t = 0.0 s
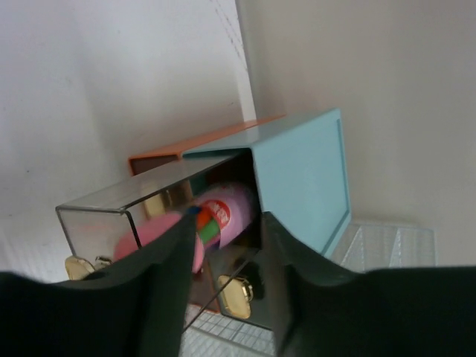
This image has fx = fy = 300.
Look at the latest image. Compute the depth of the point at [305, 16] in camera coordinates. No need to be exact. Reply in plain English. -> Depth: 17 inches.
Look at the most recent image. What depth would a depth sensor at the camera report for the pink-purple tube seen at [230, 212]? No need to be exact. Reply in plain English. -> Roughly 8 inches.
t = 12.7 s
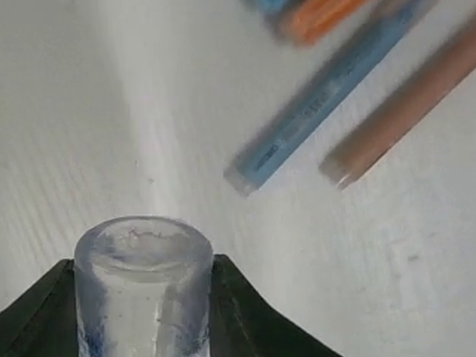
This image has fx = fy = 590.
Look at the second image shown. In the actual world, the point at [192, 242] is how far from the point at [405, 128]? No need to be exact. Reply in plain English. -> Approximately 5 inches.
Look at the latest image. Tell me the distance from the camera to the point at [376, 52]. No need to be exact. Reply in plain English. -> It's 8 inches away.
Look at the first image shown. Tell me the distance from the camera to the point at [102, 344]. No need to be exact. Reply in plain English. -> The camera is 2 inches from the point at [102, 344].
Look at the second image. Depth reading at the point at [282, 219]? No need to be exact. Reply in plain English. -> Somewhere near 9 inches.
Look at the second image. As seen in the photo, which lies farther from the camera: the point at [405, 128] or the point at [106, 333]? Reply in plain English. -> The point at [405, 128] sits farther back.
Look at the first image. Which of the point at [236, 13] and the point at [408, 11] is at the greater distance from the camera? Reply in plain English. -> The point at [236, 13], I'd say.
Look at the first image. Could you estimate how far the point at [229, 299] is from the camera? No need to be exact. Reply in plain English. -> Estimated at 10 inches.
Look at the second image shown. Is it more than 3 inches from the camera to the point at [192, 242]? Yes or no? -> Yes.
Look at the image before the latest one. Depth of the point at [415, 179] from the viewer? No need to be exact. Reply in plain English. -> Somewhere near 17 inches.
